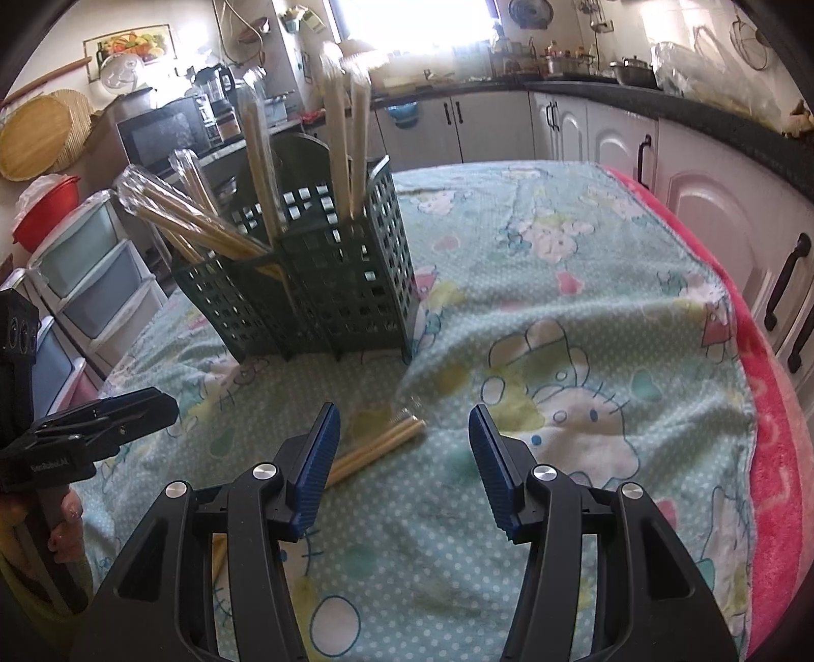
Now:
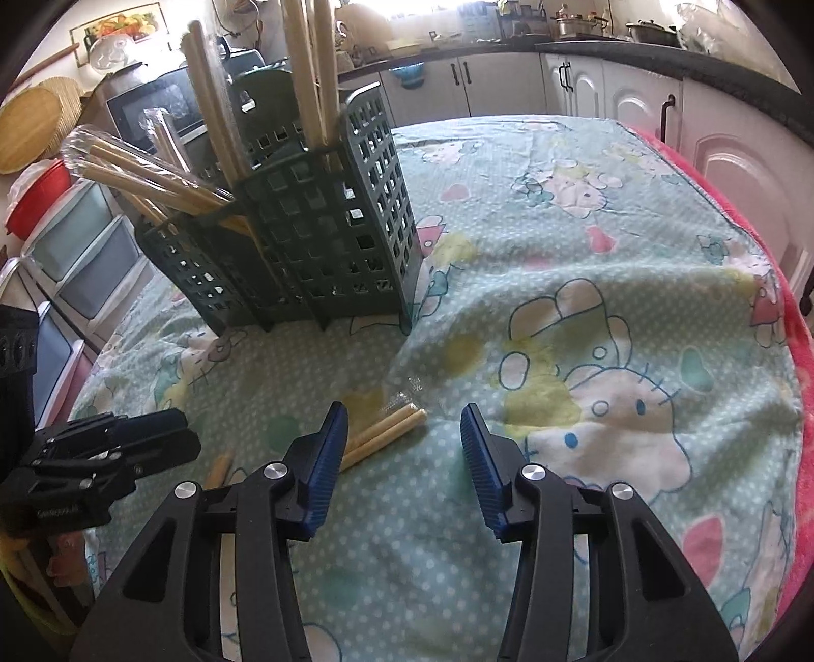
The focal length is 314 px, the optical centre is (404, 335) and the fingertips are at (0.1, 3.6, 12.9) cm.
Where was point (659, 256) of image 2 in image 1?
[619, 294]
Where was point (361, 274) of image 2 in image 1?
[373, 316]
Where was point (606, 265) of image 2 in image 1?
[570, 305]
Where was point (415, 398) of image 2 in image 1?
[416, 412]
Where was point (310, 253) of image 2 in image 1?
[332, 298]
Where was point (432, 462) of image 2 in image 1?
[430, 459]
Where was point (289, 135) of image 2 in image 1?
[311, 195]
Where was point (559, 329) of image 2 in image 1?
[528, 358]
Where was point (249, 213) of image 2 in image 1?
[284, 263]
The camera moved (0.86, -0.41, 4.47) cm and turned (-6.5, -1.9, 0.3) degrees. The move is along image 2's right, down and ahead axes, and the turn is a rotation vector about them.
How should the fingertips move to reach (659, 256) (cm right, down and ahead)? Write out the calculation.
Same point in image 1: (619, 294)
Lens distortion: too large to triangulate
Depth ≈ 15.8 cm
Right of the camera ≈ 17.6 cm
Down from the camera ≈ -5.5 cm
From the fingertips = (right, down, depth) − fingertips = (17.6, -5.5, 15.8) − (0.1, 3.6, 12.9) = (17.5, -9.1, 2.9) cm
Would closing now pinch that exact spot? no
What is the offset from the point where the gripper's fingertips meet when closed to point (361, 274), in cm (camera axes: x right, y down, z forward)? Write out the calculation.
Same point in image 1: (373, 316)
Lens distortion: small
Without the rotation = (373, 316) rotated by (6.5, 1.9, -0.3) degrees = (383, 280)
Parallax in x = 383 − 361 = 22 px
Pixels from centre = 383 − 404 = -21 px
Depth = (focal length × move right − pixels from centre × move ahead) / parallax = (314 × 0.86 − (-21) × 4.47) / 22 = (270.04 − (-93.87)) / 22 = 363.91 / 22 = 16.5 cm
Right of the camera = (x − centre x) × depth / focal length = (361 − 404) × 16.5 / 314 = -2.3 cm
Down from the camera = (y − centre y) × depth / focal length = (274 − 335) × 16.5 / 314 = -3.2 cm
From the fingertips = (right, down, depth) − fingertips = (-2.3, -3.2, 16.5) − (0.1, 3.6, 12.9) = (-2.4, -6.8, 3.6) cm
Would closing now pinch that exact spot? no
